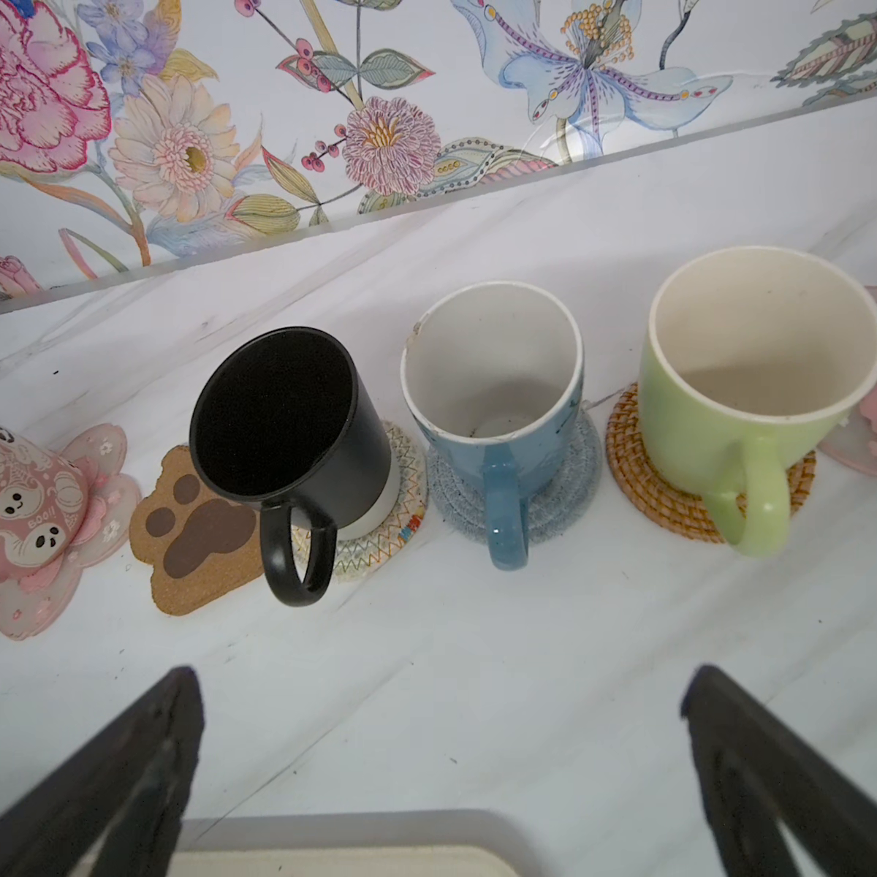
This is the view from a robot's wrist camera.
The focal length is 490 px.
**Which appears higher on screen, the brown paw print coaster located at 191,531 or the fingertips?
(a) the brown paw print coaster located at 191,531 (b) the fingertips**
(a)

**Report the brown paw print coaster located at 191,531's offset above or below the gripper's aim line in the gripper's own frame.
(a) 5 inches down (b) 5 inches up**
(a)

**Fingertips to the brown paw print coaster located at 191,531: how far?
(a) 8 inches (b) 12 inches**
(b)

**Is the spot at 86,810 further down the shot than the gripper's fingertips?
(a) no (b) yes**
(b)

